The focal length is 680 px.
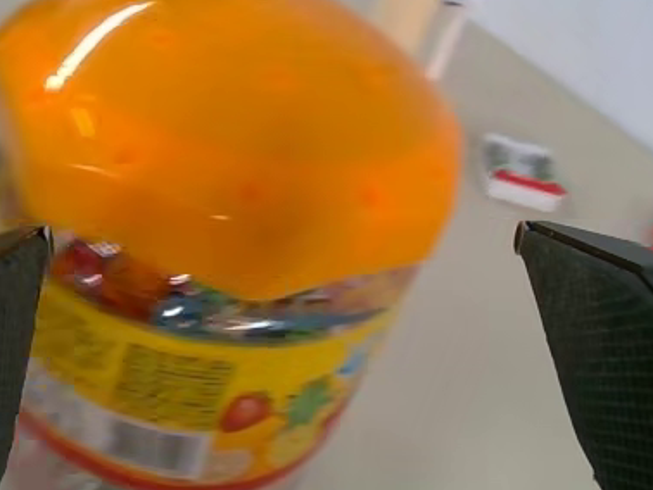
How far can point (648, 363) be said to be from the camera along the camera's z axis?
7.6 centimetres

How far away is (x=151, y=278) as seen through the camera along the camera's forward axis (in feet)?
0.528

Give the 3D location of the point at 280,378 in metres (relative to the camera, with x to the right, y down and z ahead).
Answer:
(-0.013, 0.036, 0.187)

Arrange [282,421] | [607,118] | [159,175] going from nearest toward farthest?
[159,175]
[282,421]
[607,118]

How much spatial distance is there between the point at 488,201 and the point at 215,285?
426 mm

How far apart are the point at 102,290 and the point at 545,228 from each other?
0.107 meters

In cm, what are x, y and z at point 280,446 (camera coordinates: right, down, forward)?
(-1.5, 6.1, 21.2)

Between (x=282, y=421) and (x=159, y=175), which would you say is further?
(x=282, y=421)

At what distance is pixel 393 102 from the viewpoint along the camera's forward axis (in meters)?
0.177

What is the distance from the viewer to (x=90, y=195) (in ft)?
0.493

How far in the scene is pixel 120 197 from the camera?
0.490ft

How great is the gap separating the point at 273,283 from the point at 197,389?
4.3cm

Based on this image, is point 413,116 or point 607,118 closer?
point 413,116

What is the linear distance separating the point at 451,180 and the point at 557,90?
2.181ft

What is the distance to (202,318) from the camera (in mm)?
167

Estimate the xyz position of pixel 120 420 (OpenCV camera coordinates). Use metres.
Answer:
(-0.058, 0.049, 0.190)

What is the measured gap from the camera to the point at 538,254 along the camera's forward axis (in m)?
0.104

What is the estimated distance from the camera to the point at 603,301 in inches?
3.34

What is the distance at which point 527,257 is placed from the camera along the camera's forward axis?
0.357 ft

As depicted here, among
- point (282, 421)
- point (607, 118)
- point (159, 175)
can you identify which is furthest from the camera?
point (607, 118)

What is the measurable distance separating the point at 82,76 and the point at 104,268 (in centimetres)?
4.6

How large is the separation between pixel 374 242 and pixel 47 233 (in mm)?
84

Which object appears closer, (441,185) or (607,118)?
(441,185)
